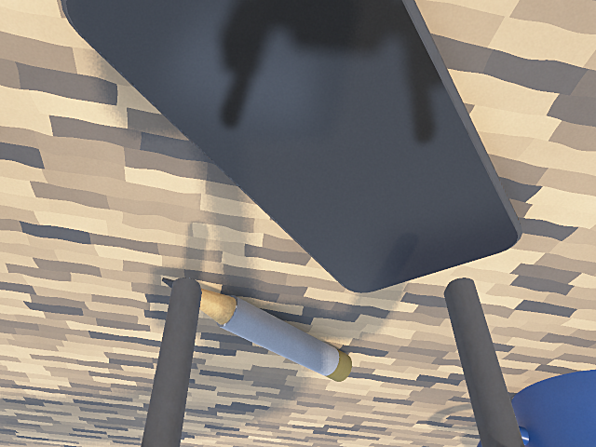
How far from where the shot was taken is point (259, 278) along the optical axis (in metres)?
0.21

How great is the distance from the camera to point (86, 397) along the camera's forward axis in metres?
0.34

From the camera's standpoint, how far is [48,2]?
0.12 metres

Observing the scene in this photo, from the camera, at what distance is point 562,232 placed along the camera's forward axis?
176 mm

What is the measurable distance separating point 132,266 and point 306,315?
8.8cm

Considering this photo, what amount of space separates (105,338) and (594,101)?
10.12 inches

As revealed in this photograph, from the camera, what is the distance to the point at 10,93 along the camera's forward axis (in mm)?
140

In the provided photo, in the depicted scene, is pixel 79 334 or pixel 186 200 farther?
pixel 79 334

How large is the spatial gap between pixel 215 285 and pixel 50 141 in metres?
0.10

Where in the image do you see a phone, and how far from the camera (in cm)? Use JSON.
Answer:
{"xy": [320, 124], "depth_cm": 13.3}

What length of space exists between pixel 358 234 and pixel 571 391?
7.38 inches

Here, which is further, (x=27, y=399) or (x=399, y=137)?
(x=27, y=399)

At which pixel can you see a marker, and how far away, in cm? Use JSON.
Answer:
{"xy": [274, 334], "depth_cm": 22.3}

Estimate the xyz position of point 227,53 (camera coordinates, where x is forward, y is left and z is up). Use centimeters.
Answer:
(11.8, 1.8, 4.4)

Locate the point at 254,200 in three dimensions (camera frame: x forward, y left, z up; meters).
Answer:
(0.159, 0.015, 0.008)

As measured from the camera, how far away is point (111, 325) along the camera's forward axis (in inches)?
9.88

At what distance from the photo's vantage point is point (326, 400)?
1.049ft

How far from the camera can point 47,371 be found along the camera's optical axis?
30.4 cm
